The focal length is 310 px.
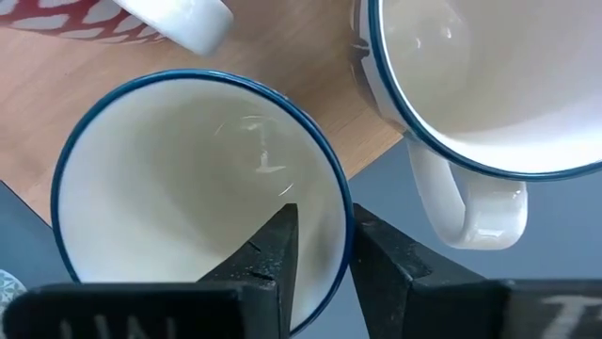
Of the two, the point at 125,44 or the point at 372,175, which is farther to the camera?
the point at 372,175

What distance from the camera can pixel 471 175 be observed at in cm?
8.9

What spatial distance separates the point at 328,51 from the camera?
17.2cm

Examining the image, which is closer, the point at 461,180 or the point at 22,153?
the point at 461,180

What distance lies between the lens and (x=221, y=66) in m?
0.175

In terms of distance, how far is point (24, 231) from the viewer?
27.2 cm

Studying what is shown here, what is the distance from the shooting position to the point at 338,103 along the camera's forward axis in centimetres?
17.9

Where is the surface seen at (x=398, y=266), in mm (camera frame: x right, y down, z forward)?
(21, 21, 67)

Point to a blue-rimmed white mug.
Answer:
(179,188)

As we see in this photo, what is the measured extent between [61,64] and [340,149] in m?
0.170

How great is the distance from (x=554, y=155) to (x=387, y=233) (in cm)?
5.8

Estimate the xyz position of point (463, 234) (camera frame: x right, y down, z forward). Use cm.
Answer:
(5.1, 2.0, 9.6)

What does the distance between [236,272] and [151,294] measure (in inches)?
1.11

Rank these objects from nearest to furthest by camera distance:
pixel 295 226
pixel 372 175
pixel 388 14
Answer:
pixel 295 226 → pixel 388 14 → pixel 372 175

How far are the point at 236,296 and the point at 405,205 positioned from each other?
0.737 ft

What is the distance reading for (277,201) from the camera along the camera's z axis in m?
0.143

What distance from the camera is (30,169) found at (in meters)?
0.192

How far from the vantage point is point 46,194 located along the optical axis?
0.642 feet
